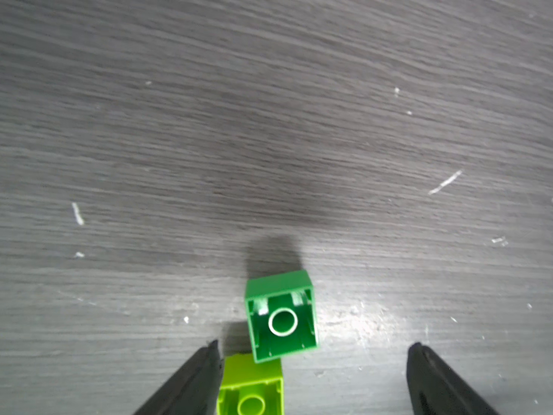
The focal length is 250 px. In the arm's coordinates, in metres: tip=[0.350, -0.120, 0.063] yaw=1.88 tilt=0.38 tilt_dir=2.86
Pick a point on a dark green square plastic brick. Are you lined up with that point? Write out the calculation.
Dark green square plastic brick: at (281, 315)
Going straight down, the gripper lands at: (296, 320)
Gap right in the image ≈ -0.006 m
Gap up in the image ≈ 0.001 m
Image right, in the arm's axes = (cos(yaw), sin(yaw)) = (cos(1.88), sin(1.88)) = (-0.304, 0.953)
Image up, in the arm's axes = (-sin(yaw), cos(yaw)) = (-0.953, -0.304)
Move = gap right × image right + gap up × image up = -0.006 × (-0.304, 0.953) + 0.001 × (-0.953, -0.304) = (0.001, -0.006) m
Target = tip + move = (0.350, -0.120) + (0.001, -0.006) = (0.351, -0.126) m
Length of the move = √(0.001² + (-0.006)²) = 0.006 m
Lined up (within 0.02 m)? 0.006 < 0.02, so yes
